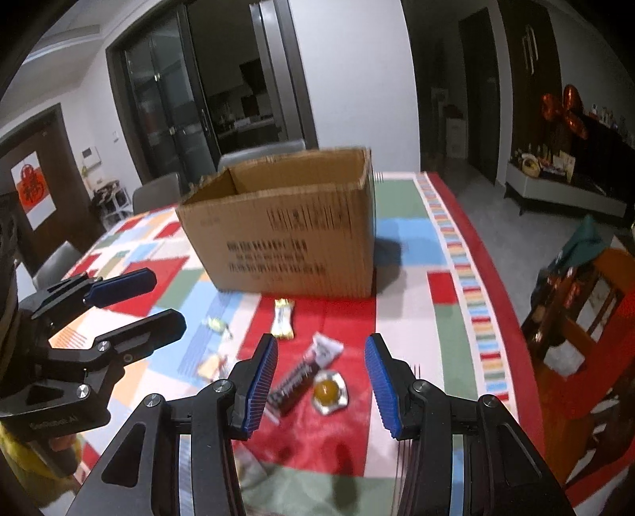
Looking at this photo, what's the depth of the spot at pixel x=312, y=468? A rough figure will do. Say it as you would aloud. sixteen centimetres
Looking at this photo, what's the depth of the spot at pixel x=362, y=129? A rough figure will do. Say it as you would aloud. one hundred nineteen centimetres
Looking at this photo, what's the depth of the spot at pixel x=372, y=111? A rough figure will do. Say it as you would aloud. one hundred eleven centimetres
